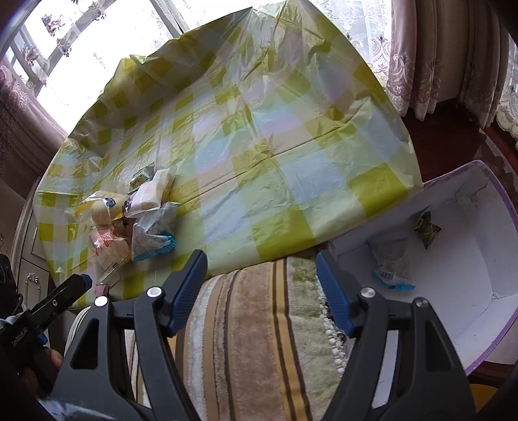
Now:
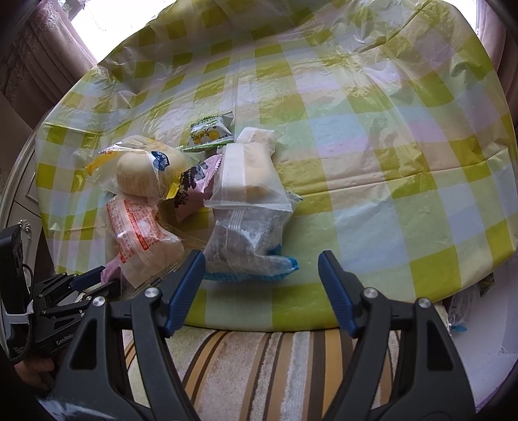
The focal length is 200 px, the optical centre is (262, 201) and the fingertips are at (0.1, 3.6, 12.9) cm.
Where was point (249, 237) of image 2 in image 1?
[144, 227]
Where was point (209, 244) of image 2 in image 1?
[133, 237]
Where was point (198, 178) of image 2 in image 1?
[126, 206]
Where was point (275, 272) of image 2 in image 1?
[162, 244]
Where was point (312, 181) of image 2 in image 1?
[191, 192]
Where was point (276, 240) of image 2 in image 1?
[162, 228]
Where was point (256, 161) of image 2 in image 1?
[149, 189]
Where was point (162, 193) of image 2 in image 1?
[111, 218]
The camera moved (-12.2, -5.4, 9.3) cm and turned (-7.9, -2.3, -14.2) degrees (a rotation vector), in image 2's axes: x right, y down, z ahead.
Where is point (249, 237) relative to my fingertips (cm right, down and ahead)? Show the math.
Same point in image 1: (144, 227)
Lens distortion: too large to triangulate
Estimated depth ≈ 11.9 cm
Right of the camera = (x - centre x) · depth / focal length = (249 - 262) · 11.9 / 200 = -0.8 cm
Down from the camera = (y - centre y) · depth / focal length = (237 - 201) · 11.9 / 200 = 2.1 cm
From the fingertips = (right, down, depth) - fingertips = (-0.8, 2.1, 11.9) - (0.1, 3.6, 12.9) = (-0.9, -1.5, -1.0) cm
Is that point where the fingertips would close? maybe
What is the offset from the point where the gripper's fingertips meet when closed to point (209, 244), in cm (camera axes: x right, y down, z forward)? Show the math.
Same point in image 1: (133, 237)
Lens distortion: too large to triangulate
Estimated depth ≈ 12.8 cm
Right of the camera ≈ -3.5 cm
Down from the camera ≈ 2.9 cm
From the fingertips = (right, down, depth) - fingertips = (-3.5, 2.9, 12.8) - (0.1, 3.6, 12.9) = (-3.6, -0.7, -0.1) cm
Is that point where the fingertips would close? maybe
